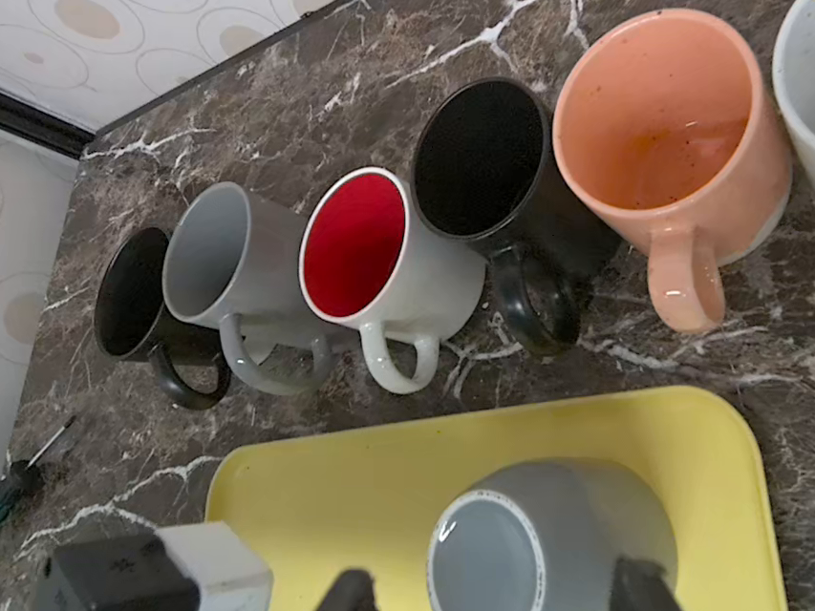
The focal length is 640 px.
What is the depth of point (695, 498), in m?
0.294
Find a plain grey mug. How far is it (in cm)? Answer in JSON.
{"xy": [530, 540], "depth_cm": 23.1}
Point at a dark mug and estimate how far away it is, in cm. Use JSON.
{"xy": [492, 195], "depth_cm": 37.7}
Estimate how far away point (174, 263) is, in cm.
40.1
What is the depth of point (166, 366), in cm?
41.0
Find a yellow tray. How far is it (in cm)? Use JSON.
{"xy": [333, 501], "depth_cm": 41.1}
